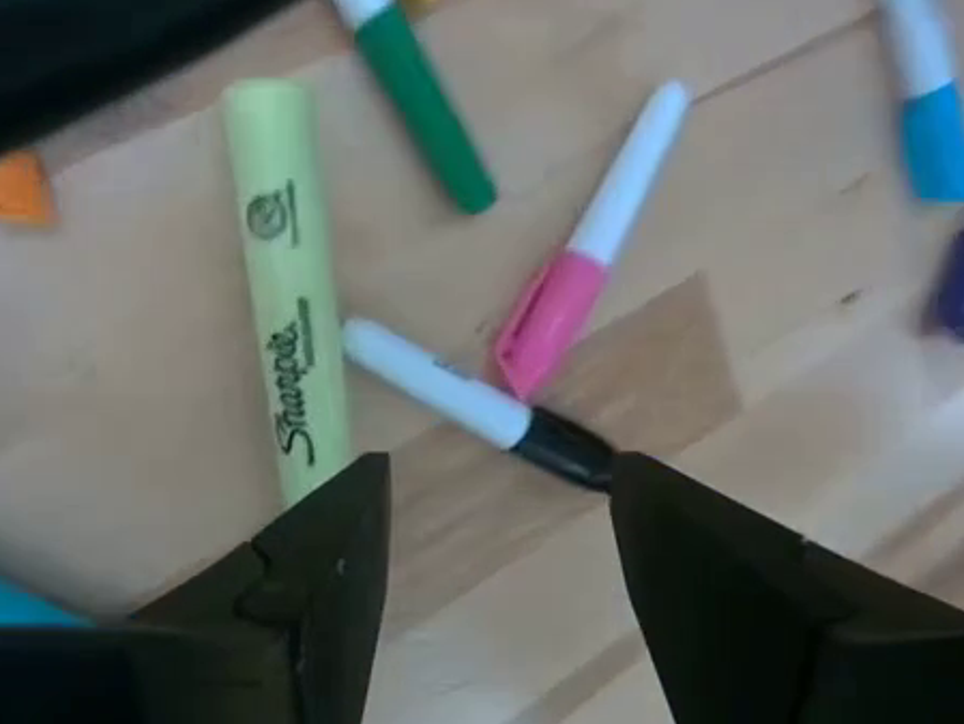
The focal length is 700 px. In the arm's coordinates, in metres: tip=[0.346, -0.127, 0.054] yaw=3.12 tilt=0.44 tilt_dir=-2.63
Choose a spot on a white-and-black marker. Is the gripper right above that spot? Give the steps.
White-and-black marker: pixel (473, 404)
Spot straight below the gripper: (388, 415)
Error right in the picture ≈ 0.018 m
Error up in the picture ≈ 0.003 m
Picture right, in the arm's axes = (cos(yaw), sin(yaw)) = (cos(3.12), sin(3.12)) = (-1.000, 0.022)
Picture up, in the arm's axes = (-sin(yaw), cos(yaw)) = (-0.022, -1.000)
Move = error right × picture right + error up × picture up = 0.018 × (-1.000, 0.022) + 0.003 × (-0.022, -1.000) = (-0.018, -0.003) m
Goal = tip + move = (0.346, -0.127) + (-0.018, -0.003) = (0.328, -0.130) m
Distance to move = √((-0.018)² + (-0.003)²) = 0.018 m
Lined up (within 0.02 m)? 0.018 < 0.02, so yes
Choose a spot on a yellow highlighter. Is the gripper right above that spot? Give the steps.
Yellow highlighter: pixel (282, 342)
Spot straight below the gripper: (388, 415)
Error right in the picture ≈ -0.026 m
Error up in the picture ≈ 0.020 m
Picture right, in the arm's axes = (cos(yaw), sin(yaw)) = (cos(3.12), sin(3.12)) = (-1.000, 0.022)
Picture up, in the arm's axes = (-sin(yaw), cos(yaw)) = (-0.022, -1.000)
Move = error right × picture right + error up × picture up = -0.026 × (-1.000, 0.022) + 0.020 × (-0.022, -1.000) = (0.026, -0.021) m
Goal = tip + move = (0.346, -0.127) + (0.026, -0.021) = (0.372, -0.148) m
Distance to move = √(0.026² + (-0.021)²) = 0.033 m
Lined up (within 0.02 m)? 0.033 ≥ 0.02, so no
